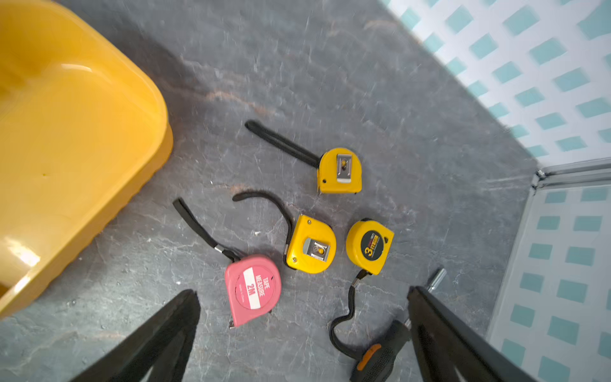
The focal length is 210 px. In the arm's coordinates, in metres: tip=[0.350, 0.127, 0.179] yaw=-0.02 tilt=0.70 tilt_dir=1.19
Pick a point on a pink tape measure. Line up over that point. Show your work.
Pink tape measure: at (253, 283)
Going straight down, the gripper lands at: (262, 259)
Gap right in the image ≈ -0.010 m
Gap up in the image ≈ -0.024 m
Image right, in the arm's axes = (cos(yaw), sin(yaw)) = (cos(-0.02), sin(-0.02)) = (1.000, -0.020)
Image up, in the arm's axes = (-sin(yaw), cos(yaw)) = (0.020, 1.000)
Move = gap right * image right + gap up * image up = -0.010 * (1.000, -0.020) + (-0.024) * (0.020, 1.000) = (-0.010, -0.024) m
Goal = tip + move = (0.350, 0.127) + (-0.010, -0.024) = (0.340, 0.103) m
Distance to move = sqrt((-0.010)^2 + (-0.024)^2) = 0.026 m
Lined up already (within 0.02 m)? 0.026 >= 0.02, so no
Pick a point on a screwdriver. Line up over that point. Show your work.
Screwdriver: at (374, 368)
Going straight down, the gripper lands at: (262, 259)
Gap right in the image ≈ 0.137 m
Gap up in the image ≈ -0.120 m
Image right, in the arm's axes = (cos(yaw), sin(yaw)) = (cos(-0.02), sin(-0.02)) = (1.000, -0.020)
Image up, in the arm's axes = (-sin(yaw), cos(yaw)) = (0.020, 1.000)
Move = gap right * image right + gap up * image up = 0.137 * (1.000, -0.020) + (-0.120) * (0.020, 1.000) = (0.135, -0.123) m
Goal = tip + move = (0.350, 0.127) + (0.135, -0.123) = (0.485, 0.004) m
Distance to move = sqrt(0.135^2 + (-0.123)^2) = 0.183 m
Lined up already (within 0.02 m)? 0.183 >= 0.02, so no
